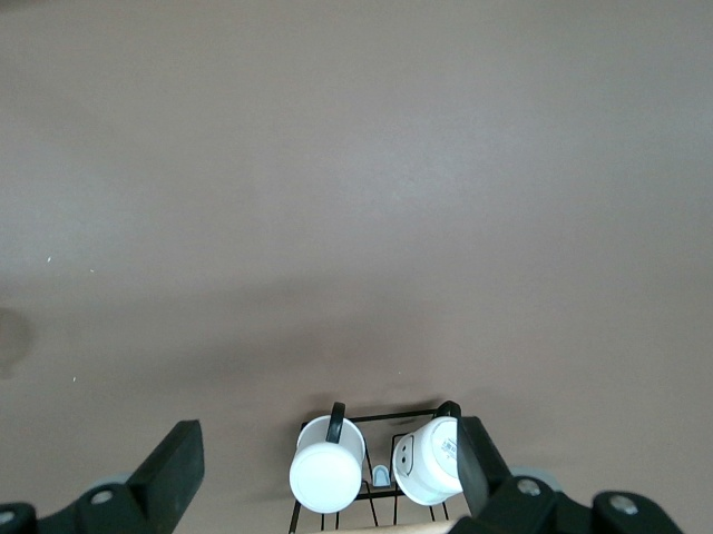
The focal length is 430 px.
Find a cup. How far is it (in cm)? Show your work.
Location: (325, 472)
Endpoints: (295, 454), (362, 461)
Apparent span = sqrt((362 - 295)^2 + (461 - 454)^2) = 67 px
Physical span ≈ 8.2 cm
Depth = focal length * physical span / apparent span = 430 * 8.2 / 67 = 52.6 cm
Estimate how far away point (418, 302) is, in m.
0.637
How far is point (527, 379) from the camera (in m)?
0.650
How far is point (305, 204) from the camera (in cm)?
62.0
